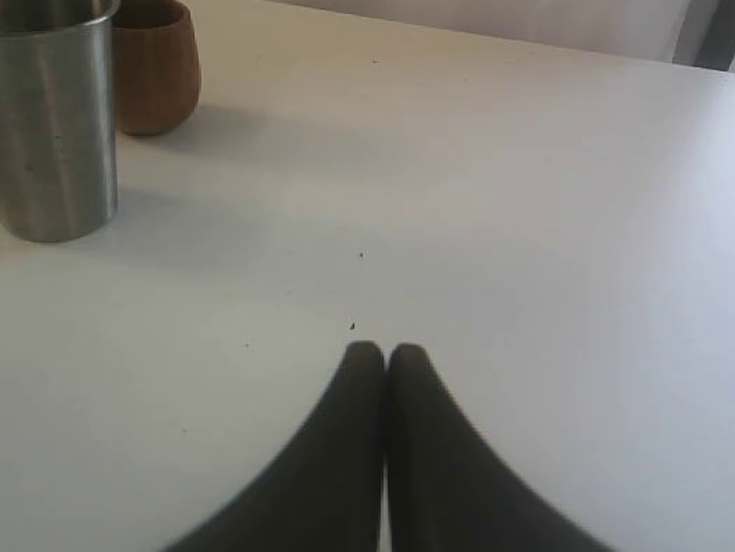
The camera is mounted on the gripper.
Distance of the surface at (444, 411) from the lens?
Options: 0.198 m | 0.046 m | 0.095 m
0.095 m
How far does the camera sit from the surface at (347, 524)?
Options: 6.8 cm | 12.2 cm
6.8 cm
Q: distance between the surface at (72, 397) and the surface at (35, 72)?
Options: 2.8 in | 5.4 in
5.4 in
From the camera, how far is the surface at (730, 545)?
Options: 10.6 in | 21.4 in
10.6 in
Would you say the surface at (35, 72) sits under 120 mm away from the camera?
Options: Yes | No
No
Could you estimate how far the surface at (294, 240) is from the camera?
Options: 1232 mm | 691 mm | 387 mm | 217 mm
387 mm
